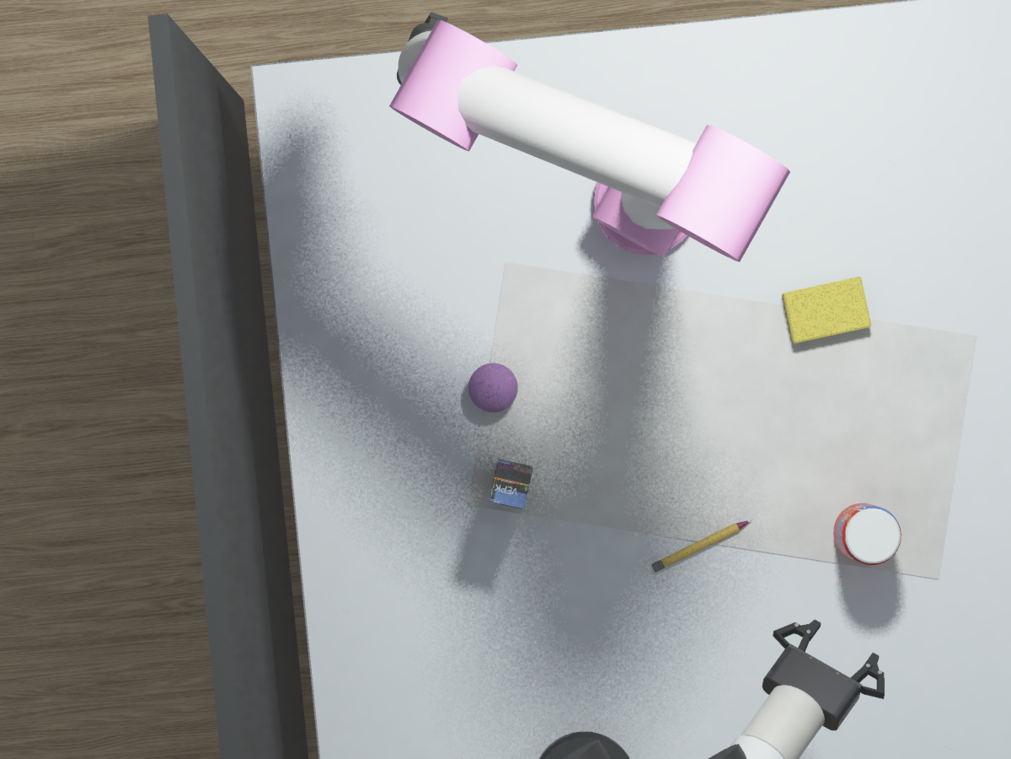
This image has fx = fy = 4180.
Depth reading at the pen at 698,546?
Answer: Roughly 15.7 ft
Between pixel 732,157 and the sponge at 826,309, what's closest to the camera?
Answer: Pixel 732,157
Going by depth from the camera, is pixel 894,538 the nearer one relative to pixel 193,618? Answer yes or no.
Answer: Yes
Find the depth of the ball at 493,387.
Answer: Roughly 15.5 ft
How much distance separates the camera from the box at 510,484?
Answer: Roughly 15.1 ft
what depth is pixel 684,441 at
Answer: Roughly 15.7 ft
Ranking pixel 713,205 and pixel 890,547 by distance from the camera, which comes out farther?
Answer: Pixel 890,547
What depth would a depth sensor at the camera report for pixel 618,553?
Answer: Roughly 15.7 ft
